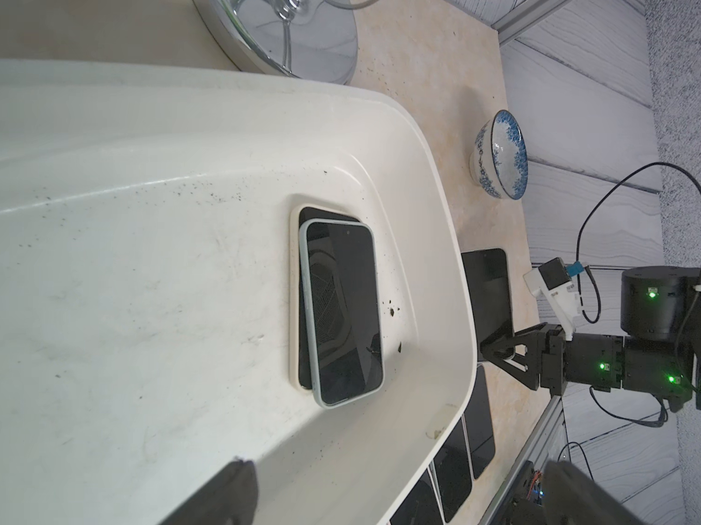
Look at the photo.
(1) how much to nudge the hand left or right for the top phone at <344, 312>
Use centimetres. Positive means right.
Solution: -3.8
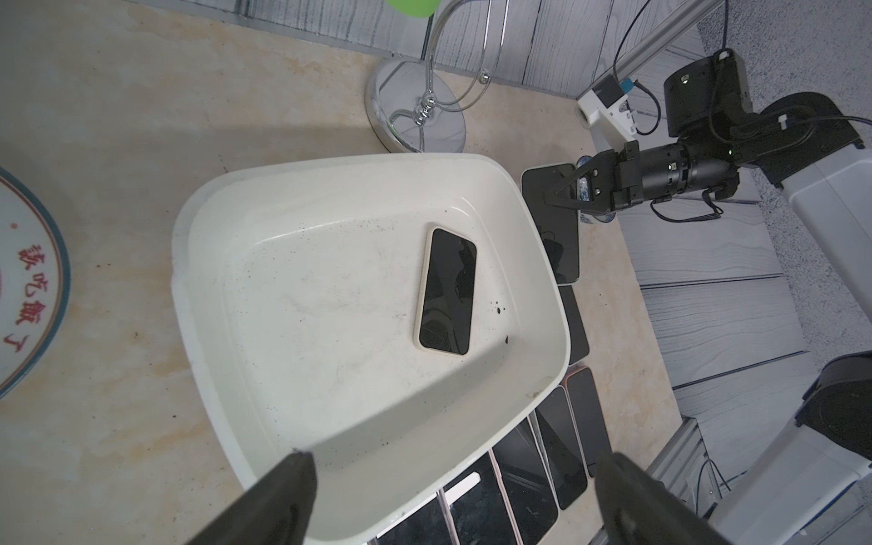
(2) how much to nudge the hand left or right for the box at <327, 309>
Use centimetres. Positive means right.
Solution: -11.8
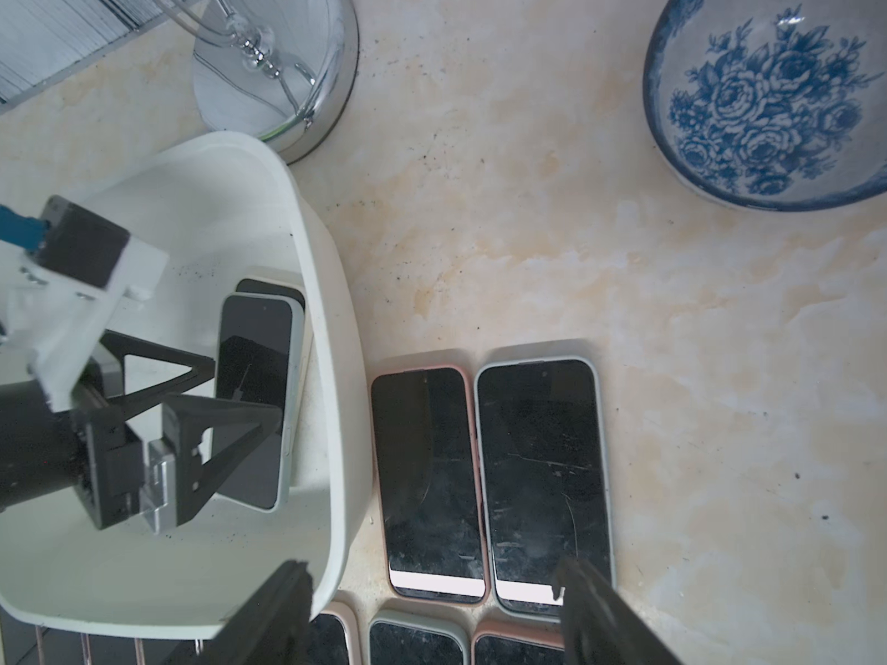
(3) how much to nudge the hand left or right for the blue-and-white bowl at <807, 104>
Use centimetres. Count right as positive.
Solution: +18.0
